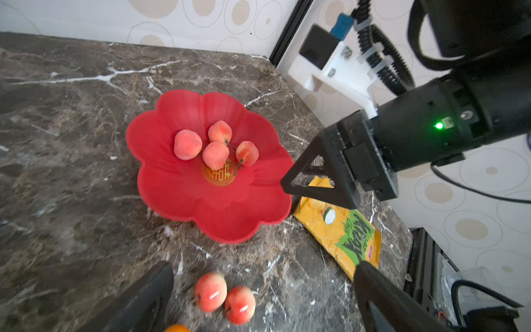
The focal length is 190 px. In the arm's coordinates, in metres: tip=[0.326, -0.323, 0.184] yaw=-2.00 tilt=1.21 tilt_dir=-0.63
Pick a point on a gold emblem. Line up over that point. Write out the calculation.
Gold emblem: at (220, 178)
Going straight down, the gripper lands at: (198, 301)
Offset right in the picture ≈ 0.005 m
Offset up in the picture ≈ 0.165 m
Picture right, in the arm's axes = (cos(yaw), sin(yaw)) = (cos(-2.00), sin(-2.00)) = (-0.416, -0.909)
Picture up, in the arm's axes = (-sin(yaw), cos(yaw)) = (0.909, -0.416)
Move = offset right × picture right + offset up × picture up = 0.005 × (-0.416, -0.909) + 0.165 × (0.909, -0.416) = (0.148, -0.073) m
New position = tip + move = (0.326, -0.323) + (0.148, -0.073) = (0.474, -0.396) m
Distance to move = √(0.148² + (-0.073)²) = 0.165 m
Lined up before the move (within 0.02 m)? 0.165 ≥ 0.02, so no
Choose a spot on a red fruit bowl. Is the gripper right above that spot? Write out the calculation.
Red fruit bowl: at (229, 204)
Going straight down, the gripper lands at: (198, 301)
Offset right in the picture ≈ 0.027 m
Offset up in the picture ≈ 0.123 m
Picture right, in the arm's axes = (cos(yaw), sin(yaw)) = (cos(-2.00), sin(-2.00)) = (-0.416, -0.909)
Picture up, in the arm's axes = (-sin(yaw), cos(yaw)) = (0.909, -0.416)
Move = offset right × picture right + offset up × picture up = 0.027 × (-0.416, -0.909) + 0.123 × (0.909, -0.416) = (0.101, -0.076) m
New position = tip + move = (0.326, -0.323) + (0.101, -0.076) = (0.427, -0.399) m
Distance to move = √(0.101² + (-0.076)²) = 0.126 m
Lined up (within 0.02 m)? 0.126 ≥ 0.02, so no
